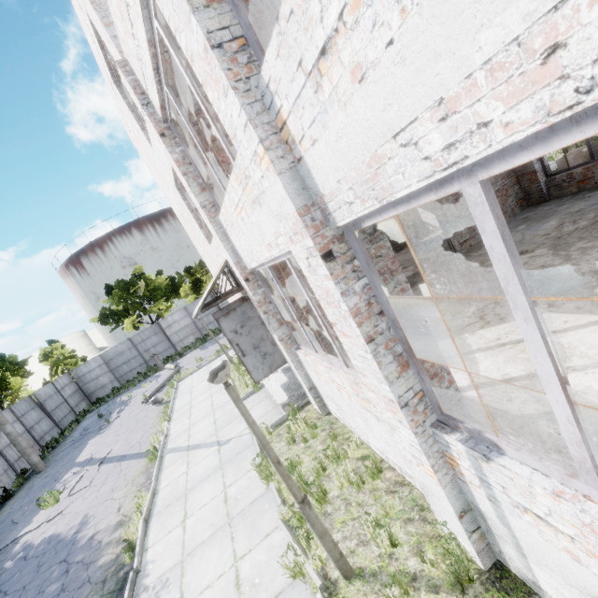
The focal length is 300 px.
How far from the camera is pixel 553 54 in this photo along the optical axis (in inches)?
35.9

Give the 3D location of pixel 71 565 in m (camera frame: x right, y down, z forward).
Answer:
(-5.49, 6.44, 7.21)

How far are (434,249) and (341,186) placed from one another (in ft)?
36.2

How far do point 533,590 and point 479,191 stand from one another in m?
4.07

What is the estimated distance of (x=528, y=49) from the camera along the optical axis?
3.13ft

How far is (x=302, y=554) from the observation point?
13.8ft

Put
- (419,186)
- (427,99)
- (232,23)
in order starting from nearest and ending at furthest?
(427,99) < (419,186) < (232,23)

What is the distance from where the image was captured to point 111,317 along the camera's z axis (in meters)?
29.4

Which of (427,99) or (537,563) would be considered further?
(537,563)

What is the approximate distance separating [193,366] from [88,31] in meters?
17.0

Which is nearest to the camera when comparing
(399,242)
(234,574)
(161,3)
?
(161,3)

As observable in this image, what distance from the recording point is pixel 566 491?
1972 mm

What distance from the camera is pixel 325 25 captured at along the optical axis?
155cm

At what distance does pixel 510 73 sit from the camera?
102cm

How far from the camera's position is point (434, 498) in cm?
348

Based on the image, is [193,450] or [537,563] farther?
[193,450]

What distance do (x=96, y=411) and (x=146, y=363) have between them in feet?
21.5

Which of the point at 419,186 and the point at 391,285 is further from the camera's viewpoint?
the point at 391,285

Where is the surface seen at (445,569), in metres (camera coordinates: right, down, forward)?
(1.72, 3.18, 3.52)

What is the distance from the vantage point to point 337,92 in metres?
1.73

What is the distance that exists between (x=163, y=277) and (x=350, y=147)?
35.8 metres

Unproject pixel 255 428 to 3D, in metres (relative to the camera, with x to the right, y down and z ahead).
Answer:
(-0.51, 1.53, 3.53)

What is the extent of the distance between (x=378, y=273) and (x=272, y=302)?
446 cm
